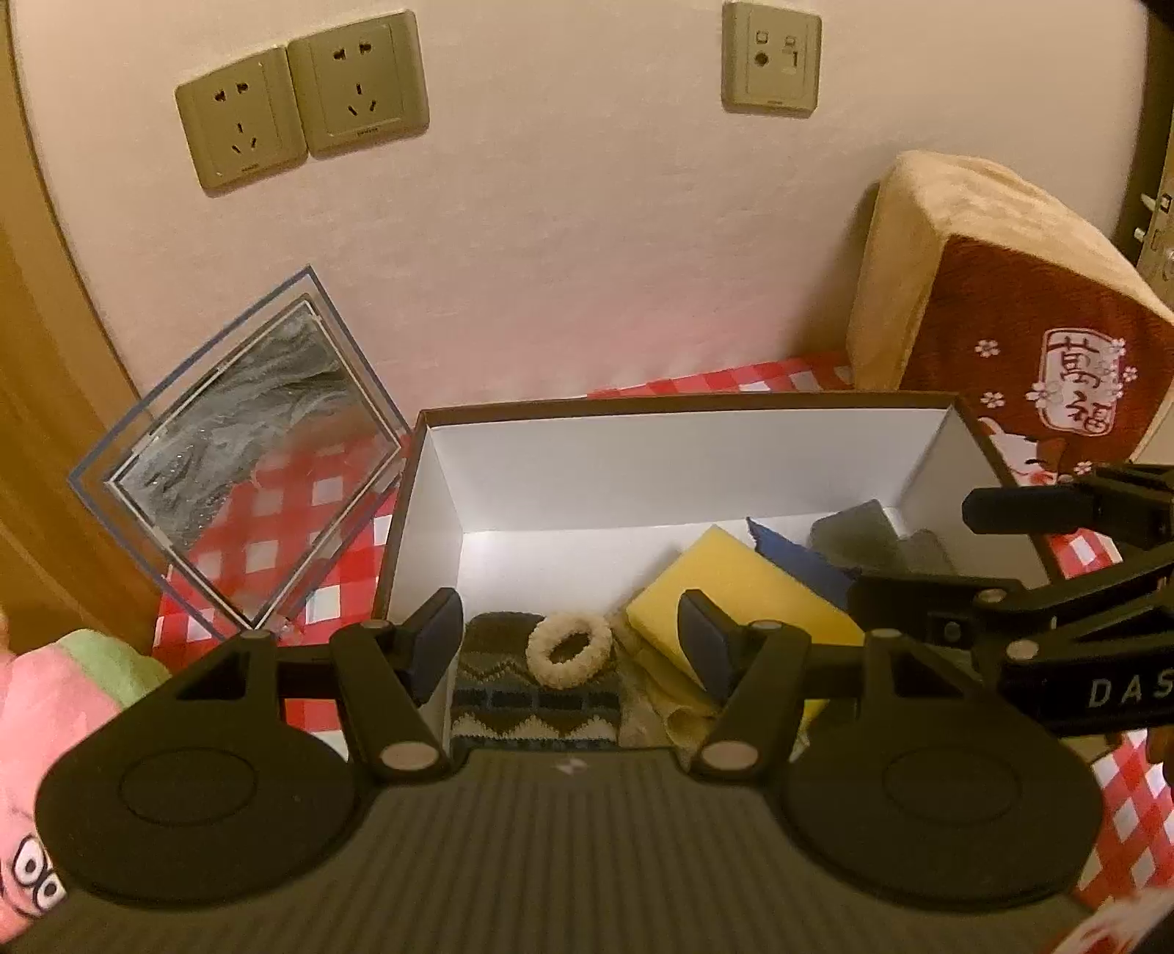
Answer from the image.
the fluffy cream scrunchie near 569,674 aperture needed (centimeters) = 4.5
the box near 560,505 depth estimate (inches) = 14.2
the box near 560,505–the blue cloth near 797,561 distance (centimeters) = 15.7
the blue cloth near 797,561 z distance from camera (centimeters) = 27.2
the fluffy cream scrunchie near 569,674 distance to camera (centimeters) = 27.5
